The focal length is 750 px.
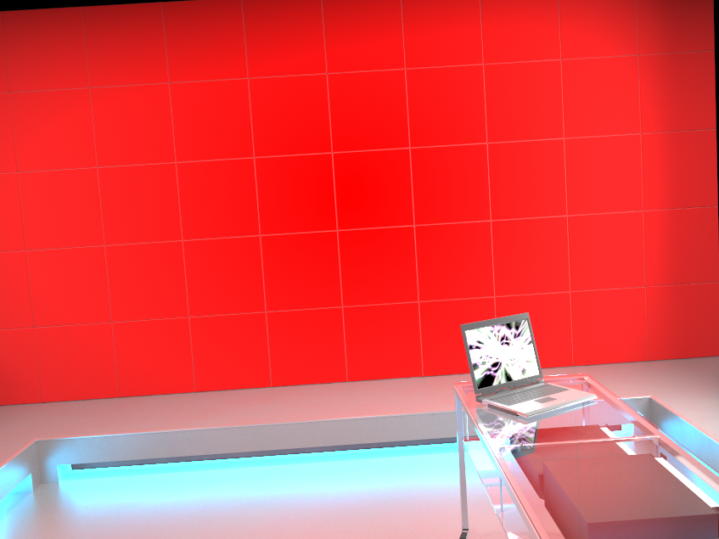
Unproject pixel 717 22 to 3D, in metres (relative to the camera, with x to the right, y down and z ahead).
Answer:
(2.27, -1.57, 4.72)

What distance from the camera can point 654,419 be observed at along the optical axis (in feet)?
13.6

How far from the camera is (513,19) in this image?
15.6 feet

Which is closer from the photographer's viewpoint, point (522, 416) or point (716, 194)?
point (522, 416)

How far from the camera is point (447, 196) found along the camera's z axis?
15.9ft

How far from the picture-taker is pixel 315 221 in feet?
15.9

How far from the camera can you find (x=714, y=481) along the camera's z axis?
1.93 m

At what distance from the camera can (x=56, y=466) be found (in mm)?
4177

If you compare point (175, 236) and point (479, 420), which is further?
point (175, 236)

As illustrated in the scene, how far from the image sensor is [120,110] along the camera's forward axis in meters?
4.77

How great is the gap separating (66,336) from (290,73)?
7.31ft

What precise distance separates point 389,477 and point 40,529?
1.70 m

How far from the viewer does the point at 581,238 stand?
4894mm

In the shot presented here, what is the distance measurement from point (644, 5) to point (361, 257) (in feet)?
7.94

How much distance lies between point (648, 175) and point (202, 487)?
11.0 ft

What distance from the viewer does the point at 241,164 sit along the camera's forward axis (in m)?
4.81

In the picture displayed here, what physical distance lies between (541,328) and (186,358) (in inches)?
91.9

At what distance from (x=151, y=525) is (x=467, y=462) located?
1.65 m

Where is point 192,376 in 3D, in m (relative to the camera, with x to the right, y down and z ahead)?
(-1.09, 0.70, 4.95)

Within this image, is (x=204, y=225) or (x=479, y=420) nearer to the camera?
(x=479, y=420)

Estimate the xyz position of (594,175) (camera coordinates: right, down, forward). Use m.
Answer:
(1.53, -0.61, 4.85)
